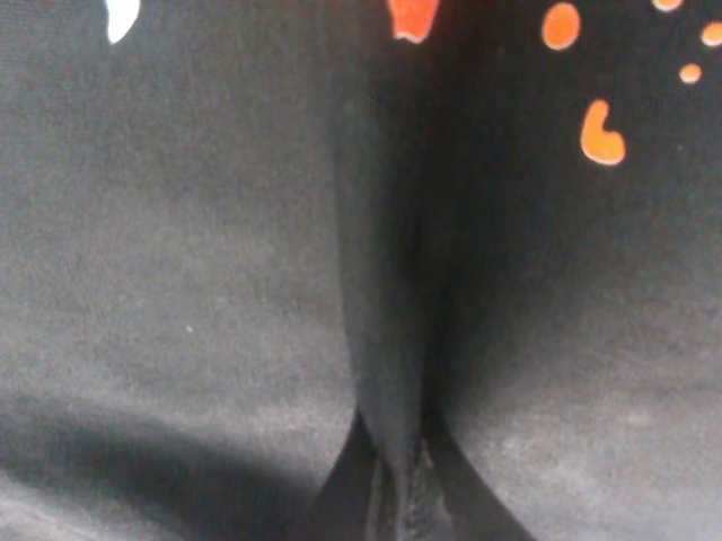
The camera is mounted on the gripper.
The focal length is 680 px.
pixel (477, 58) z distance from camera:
9.1 centimetres
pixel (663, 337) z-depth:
10.9 centimetres
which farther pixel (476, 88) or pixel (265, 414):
Pixel (265, 414)
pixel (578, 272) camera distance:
10.6 centimetres
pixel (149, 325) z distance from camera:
11.9 centimetres
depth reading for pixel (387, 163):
10.0 centimetres
